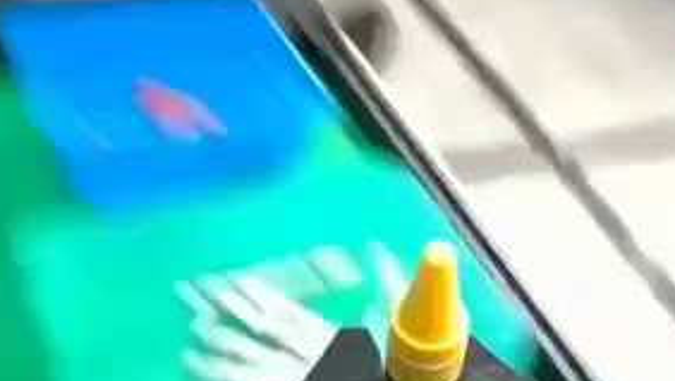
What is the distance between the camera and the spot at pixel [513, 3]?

2648 mm.

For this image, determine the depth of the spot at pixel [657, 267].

1786 mm.

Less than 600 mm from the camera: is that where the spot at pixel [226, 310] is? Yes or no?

Yes.

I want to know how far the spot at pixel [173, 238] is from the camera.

392 mm.

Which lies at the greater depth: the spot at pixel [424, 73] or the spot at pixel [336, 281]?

The spot at pixel [424, 73].

